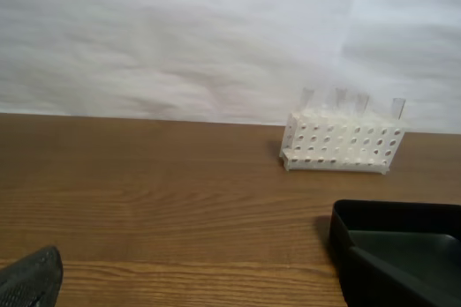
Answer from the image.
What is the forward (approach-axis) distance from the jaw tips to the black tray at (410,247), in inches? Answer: 8.0
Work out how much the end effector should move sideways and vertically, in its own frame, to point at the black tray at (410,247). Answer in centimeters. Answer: right by 24.2, down by 17.2
